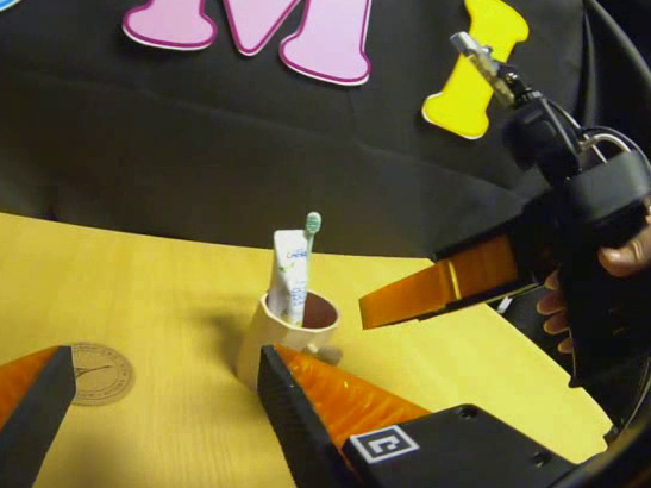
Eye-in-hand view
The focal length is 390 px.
Of the spot at (x=362, y=189) and the spot at (x=449, y=324), the one sitting further away is the spot at (x=362, y=189).
Measured in 3D, the distance from the spot at (x=260, y=79) to the spot at (x=307, y=92) is 8 cm.
The photo places the spot at (x=390, y=245) at a depth of 73 cm.
The camera is separated from the spot at (x=260, y=79) by 47 cm.
The spot at (x=25, y=224) is at a depth of 43 cm.
Relative to the camera, the spot at (x=307, y=92) sits at a depth of 51 cm.
The segment joining the spot at (x=25, y=224) and the spot at (x=390, y=245) has a length of 63 cm.
